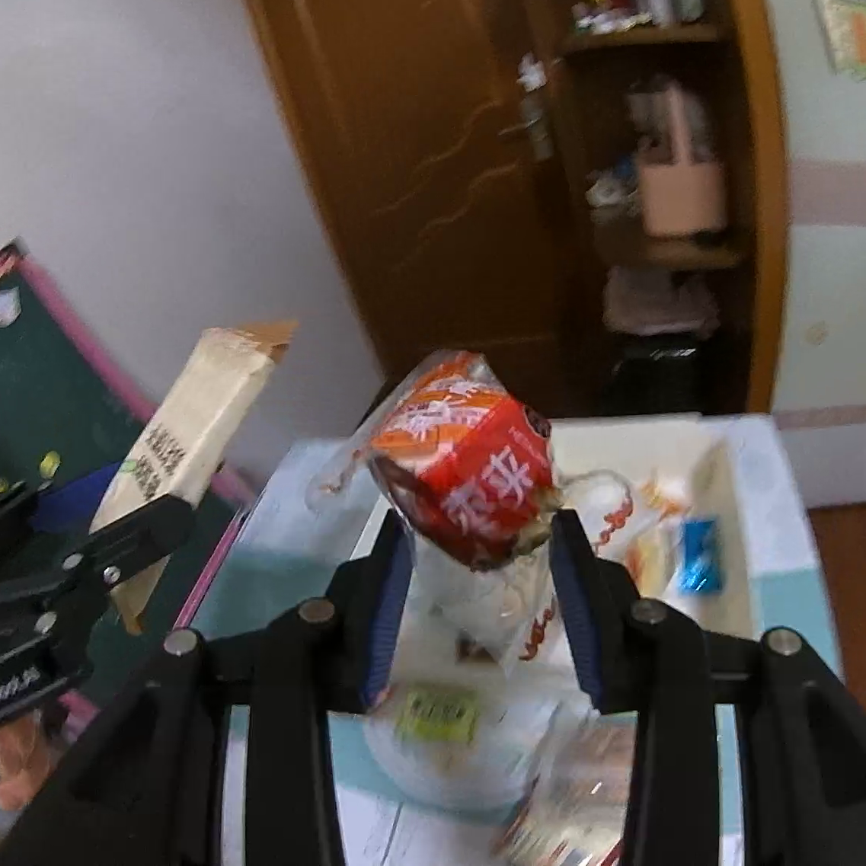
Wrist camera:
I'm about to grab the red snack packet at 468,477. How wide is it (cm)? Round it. 5 cm.
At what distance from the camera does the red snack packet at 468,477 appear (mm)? 92 mm.
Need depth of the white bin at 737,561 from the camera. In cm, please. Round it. 29 cm.
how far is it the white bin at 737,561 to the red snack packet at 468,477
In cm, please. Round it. 29 cm.
